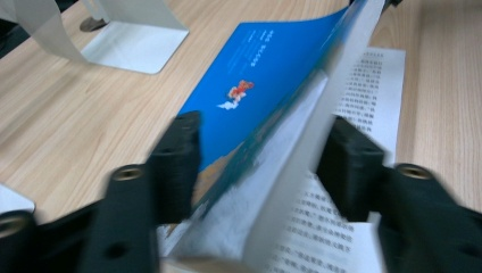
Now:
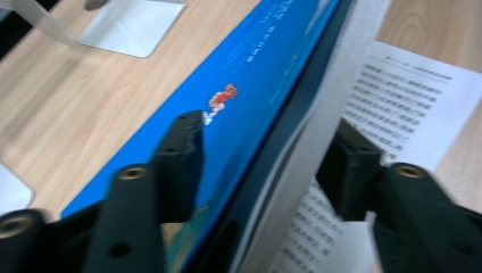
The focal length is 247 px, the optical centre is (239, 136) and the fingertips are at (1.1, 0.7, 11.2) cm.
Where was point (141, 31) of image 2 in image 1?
[146, 52]
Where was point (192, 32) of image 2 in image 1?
[199, 54]
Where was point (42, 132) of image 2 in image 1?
[40, 143]
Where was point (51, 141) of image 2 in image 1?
[53, 151]
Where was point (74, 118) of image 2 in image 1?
[79, 128]
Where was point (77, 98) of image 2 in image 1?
[81, 110]
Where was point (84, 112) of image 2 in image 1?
[91, 122]
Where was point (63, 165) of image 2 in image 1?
[70, 174]
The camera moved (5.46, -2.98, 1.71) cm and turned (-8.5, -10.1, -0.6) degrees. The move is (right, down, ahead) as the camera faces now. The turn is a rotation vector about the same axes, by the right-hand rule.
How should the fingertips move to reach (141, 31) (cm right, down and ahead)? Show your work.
Same point in image 1: (146, 52)
Lens distortion: small
With the camera's turn undone = (146, 52) rotated by (8.5, 10.1, 0.6) degrees = (190, 13)
Disparity in x = 190 - 141 = 49 px
Pixels from centre = 190 - 239 = -49 px
Depth = (focal length * move right - pixels from centre * move ahead) / disparity = (247 * 5.46 - (-49) * 1.71) / 49 = (1348.62 - (-83.79)) / 49 = 1432.41 / 49 = 29.2 cm
Right of the camera = (x - centre x) * depth / focal length = (141 - 239) * 29.2 / 247 = -11.6 cm
Down from the camera = (y - centre y) * depth / focal length = (31 - 136) * 29.2 / 247 = -12.4 cm
From the fingertips = (right, down, depth) - fingertips = (-11.6, -12.4, 29.2) - (1.1, 0.7, 11.2) = (-12.7, -13.1, 18.0) cm
Between the fingers? no
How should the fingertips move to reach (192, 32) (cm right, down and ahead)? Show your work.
Same point in image 1: (199, 54)
Lens distortion: small
With the camera's turn undone = (199, 54) rotated by (8.5, 10.1, 0.6) degrees = (243, 12)
Disparity in x = 243 - 192 = 51 px
Pixels from centre = 243 - 239 = 4 px
Depth = (focal length * move right - pixels from centre * move ahead) / disparity = (247 * 5.46 - 4 * 1.71) / 51 = (1348.62 - 6.84) / 51 = 1341.78 / 51 = 26.3 cm
Right of the camera = (x - centre x) * depth / focal length = (192 - 239) * 26.3 / 247 = -5.0 cm
Down from the camera = (y - centre y) * depth / focal length = (32 - 136) * 26.3 / 247 = -11.1 cm
From the fingertips = (right, down, depth) - fingertips = (-5.0, -11.1, 26.3) - (1.1, 0.7, 11.2) = (-6.1, -11.8, 15.1) cm
Between the fingers? no
